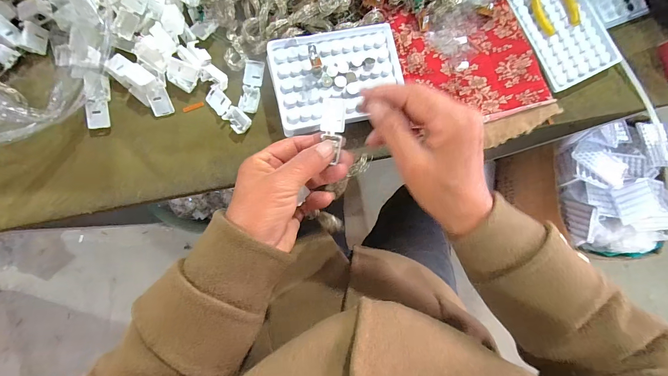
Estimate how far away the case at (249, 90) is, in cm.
31.9
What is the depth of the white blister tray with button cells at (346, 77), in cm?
31.1
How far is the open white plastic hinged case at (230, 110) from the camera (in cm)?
31.5
